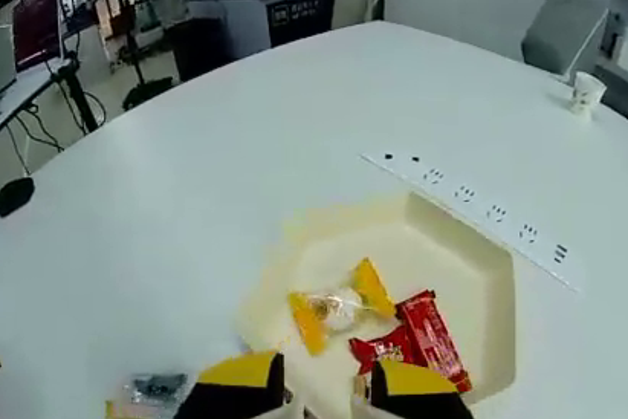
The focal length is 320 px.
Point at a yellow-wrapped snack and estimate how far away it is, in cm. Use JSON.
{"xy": [321, 314], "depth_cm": 22.3}
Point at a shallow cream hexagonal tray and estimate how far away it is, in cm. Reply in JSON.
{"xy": [419, 248], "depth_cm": 27.9}
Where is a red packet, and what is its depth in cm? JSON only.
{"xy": [419, 314], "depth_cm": 21.9}
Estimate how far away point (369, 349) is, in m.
0.206
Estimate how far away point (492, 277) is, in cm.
24.2
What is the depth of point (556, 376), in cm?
18.3
